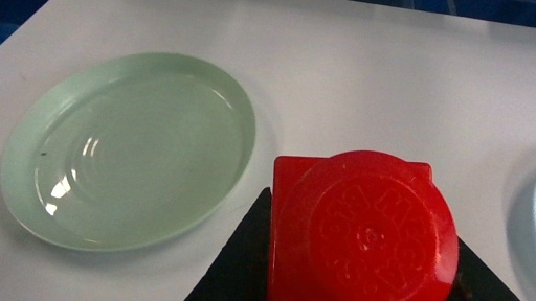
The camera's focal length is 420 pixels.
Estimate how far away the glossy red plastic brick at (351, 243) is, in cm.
6.9
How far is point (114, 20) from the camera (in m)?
0.44
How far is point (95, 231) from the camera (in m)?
0.28
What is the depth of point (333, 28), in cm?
45.1
